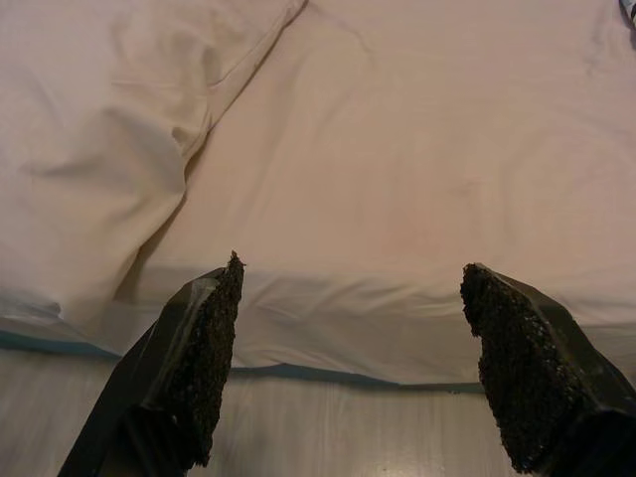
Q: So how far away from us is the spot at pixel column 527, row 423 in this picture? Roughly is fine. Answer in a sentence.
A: Its depth is about 8 cm.
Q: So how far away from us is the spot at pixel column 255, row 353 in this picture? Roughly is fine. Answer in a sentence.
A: Its depth is about 54 cm.
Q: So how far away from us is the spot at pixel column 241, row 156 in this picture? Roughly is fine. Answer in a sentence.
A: Its depth is about 48 cm.
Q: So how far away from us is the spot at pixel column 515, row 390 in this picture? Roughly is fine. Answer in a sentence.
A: Its depth is about 8 cm.
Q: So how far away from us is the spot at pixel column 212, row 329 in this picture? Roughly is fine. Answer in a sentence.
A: Its depth is about 9 cm.
